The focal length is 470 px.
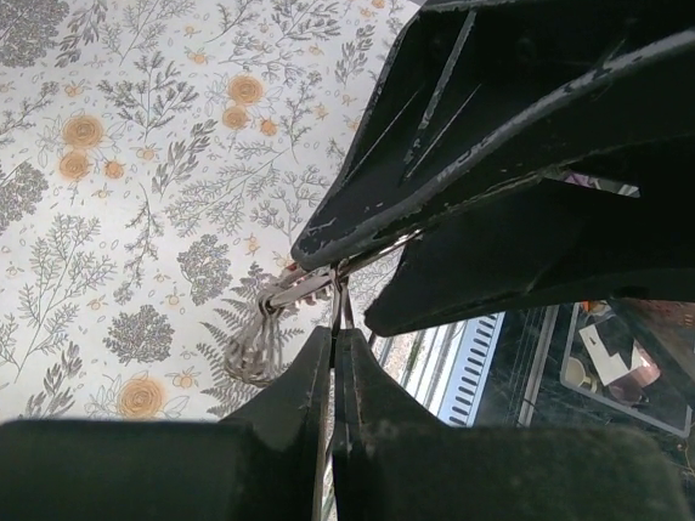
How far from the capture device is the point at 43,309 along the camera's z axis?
0.437 m

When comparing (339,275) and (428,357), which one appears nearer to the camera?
(339,275)

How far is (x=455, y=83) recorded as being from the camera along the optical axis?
12.3 centimetres

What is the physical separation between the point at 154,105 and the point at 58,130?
0.102 meters

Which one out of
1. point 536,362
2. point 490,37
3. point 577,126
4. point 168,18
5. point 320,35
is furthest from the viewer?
point 320,35

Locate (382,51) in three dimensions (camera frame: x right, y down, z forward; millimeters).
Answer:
(45, -271, 621)

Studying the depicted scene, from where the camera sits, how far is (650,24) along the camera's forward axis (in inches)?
3.59

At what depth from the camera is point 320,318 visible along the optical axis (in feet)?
1.614

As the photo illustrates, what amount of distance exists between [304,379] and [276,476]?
0.051m

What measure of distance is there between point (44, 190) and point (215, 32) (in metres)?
0.273

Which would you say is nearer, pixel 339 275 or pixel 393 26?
pixel 339 275

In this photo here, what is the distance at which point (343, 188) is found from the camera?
5.42 inches

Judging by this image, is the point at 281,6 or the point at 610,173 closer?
the point at 610,173

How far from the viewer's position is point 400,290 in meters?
0.158

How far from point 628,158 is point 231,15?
1.899 ft

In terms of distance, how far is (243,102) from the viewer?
1.815ft

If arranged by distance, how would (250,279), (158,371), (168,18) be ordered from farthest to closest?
(168,18) → (250,279) → (158,371)

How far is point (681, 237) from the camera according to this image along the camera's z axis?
4.69 inches

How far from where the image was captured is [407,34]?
136mm

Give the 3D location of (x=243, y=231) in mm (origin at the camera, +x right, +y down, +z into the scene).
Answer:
(-111, -31, 504)

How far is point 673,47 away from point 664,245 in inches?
2.31

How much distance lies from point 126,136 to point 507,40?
486 millimetres

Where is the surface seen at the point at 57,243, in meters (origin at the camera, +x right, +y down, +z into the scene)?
(-0.285, -0.017, 0.459)
